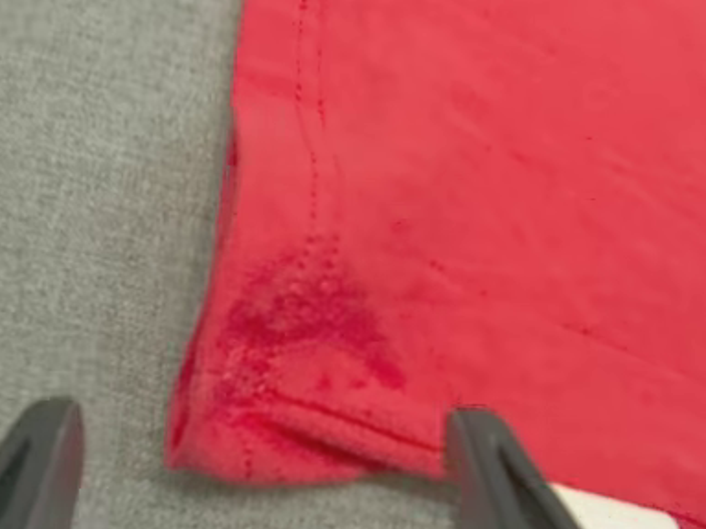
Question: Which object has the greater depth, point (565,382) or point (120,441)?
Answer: point (565,382)

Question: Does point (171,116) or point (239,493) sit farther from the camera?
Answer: point (171,116)

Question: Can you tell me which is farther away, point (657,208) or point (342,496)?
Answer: point (657,208)

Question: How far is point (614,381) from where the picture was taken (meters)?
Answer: 0.165

